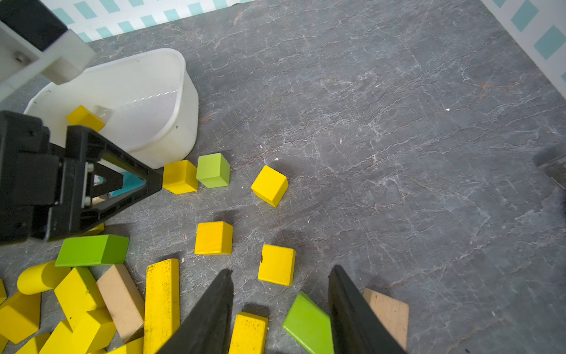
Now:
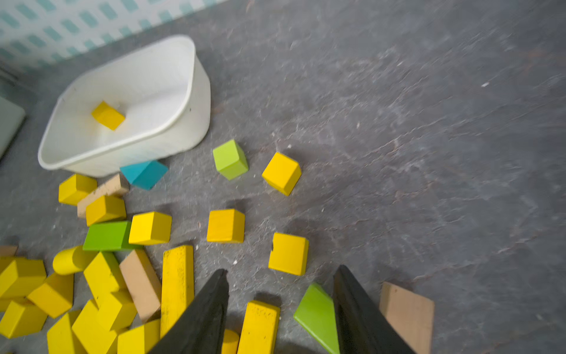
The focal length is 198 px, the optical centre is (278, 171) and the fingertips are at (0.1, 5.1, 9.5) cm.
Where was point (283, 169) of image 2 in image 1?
[272, 181]
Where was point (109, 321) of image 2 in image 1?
[86, 343]
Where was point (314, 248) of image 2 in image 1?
[301, 258]
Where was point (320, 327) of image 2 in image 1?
[307, 334]
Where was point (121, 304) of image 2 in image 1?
[100, 324]
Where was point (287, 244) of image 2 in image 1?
[275, 255]
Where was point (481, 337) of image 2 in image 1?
[448, 334]
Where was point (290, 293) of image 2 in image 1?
[278, 303]
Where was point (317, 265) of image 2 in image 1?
[303, 275]
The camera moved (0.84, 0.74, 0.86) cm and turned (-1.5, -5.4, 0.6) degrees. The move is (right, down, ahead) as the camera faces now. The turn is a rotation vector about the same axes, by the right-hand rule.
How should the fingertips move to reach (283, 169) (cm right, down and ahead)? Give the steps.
In image 1: (272, 181)
Lens distortion: small
Without the rotation = (272, 181) rotated by (1.5, 5.4, -0.6) degrees = (291, 176)
Shift in x = 291 - 283 = 8 px, too small to triangulate
Estimated depth: about 21.5 cm
Right of the camera = (x - centre x) * depth / focal length = (283 - 278) * 21.5 / 198 = 0.5 cm
Down from the camera = (y - centre y) * depth / focal length = (169 - 171) * 21.5 / 198 = -0.2 cm
From the fingertips = (right, down, depth) - fingertips = (0.5, -0.2, 21.5) - (0.1, 5.1, 9.5) = (0.4, -5.3, 12.0) cm
Between the fingers? no
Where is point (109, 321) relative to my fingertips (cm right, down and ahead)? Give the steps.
In image 1: (86, 343)
Lens distortion: small
Without the rotation = (86, 343) rotated by (1.5, 5.4, -0.6) degrees = (124, 323)
Shift in x = 124 - 109 = 15 px
Pixels from centre = 124 - 278 = -154 px
Depth = (focal length * move right - pixels from centre * move ahead) / shift = (198 * 0.84 - (-154) * 0.86) / 15 = (166.32 - (-132.44)) / 15 = 298.76 / 15 = 19.9 cm
Right of the camera: about -16.9 cm
Down from the camera: about 14.1 cm
From the fingertips = (right, down, depth) - fingertips = (-16.9, 14.1, 19.9) - (0.1, 5.1, 9.5) = (-17.0, 9.0, 10.4) cm
Between the fingers? no
